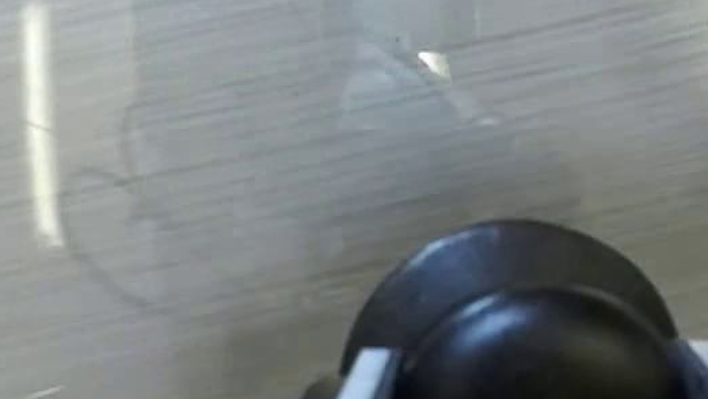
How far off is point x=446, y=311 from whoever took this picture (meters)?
That's 0.161 meters.
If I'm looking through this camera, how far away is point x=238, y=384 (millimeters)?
It's 245 millimeters away.
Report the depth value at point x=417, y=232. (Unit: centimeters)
It's roughly 24.2 centimeters from the lens.
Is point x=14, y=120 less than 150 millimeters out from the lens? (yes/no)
No.
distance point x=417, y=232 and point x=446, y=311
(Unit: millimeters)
It comes to 82 millimeters.
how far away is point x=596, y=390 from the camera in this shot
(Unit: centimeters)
15.1 centimeters, roughly.
